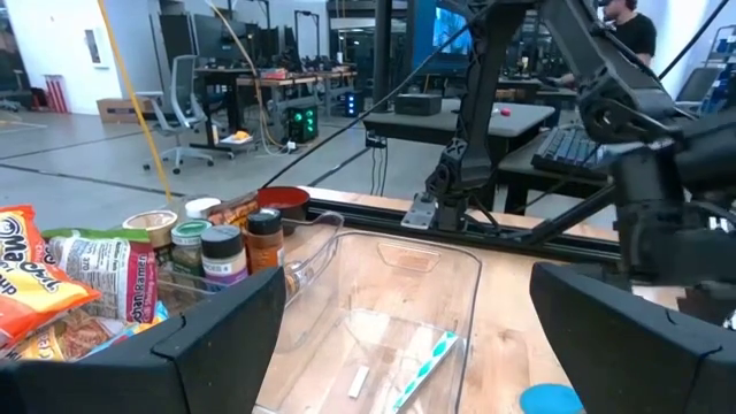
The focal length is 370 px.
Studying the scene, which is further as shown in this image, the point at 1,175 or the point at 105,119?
the point at 105,119

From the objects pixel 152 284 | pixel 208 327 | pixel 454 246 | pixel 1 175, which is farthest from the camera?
pixel 1 175

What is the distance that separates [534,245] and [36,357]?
628mm

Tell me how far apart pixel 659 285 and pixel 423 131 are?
2.459 ft

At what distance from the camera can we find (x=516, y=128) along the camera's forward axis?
3.256 feet

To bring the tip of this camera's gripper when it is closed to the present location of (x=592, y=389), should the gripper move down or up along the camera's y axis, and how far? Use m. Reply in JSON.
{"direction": "down", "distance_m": 0.020}

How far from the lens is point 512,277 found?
55.5 centimetres

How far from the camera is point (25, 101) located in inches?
231.98

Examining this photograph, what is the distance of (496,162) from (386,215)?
37.5cm

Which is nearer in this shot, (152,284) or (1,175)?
(152,284)

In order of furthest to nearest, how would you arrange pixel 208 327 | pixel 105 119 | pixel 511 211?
pixel 105 119, pixel 511 211, pixel 208 327

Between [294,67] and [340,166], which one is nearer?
[340,166]

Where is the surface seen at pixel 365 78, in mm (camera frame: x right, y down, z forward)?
(-87, -1927, 5429)

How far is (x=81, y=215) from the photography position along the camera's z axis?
9.115 ft

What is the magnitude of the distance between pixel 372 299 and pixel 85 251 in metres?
0.321

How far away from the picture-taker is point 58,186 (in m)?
3.338

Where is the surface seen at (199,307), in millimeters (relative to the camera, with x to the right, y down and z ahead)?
(-36, 20, 78)

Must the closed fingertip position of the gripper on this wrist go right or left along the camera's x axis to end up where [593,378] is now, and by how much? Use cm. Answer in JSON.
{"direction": "right", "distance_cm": 3.9}

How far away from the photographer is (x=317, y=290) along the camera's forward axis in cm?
51.6

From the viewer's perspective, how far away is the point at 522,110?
125.3 centimetres

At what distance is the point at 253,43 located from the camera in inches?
173.99

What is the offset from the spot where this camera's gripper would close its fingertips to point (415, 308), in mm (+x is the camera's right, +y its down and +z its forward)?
(48, 108, 375)

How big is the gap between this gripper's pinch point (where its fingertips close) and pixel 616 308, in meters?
0.053

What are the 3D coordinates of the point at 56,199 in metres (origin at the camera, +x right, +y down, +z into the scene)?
(-2.611, -0.094, 3.060)

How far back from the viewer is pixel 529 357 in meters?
0.407

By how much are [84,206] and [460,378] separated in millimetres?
3503

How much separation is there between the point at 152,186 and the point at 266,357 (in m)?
3.765
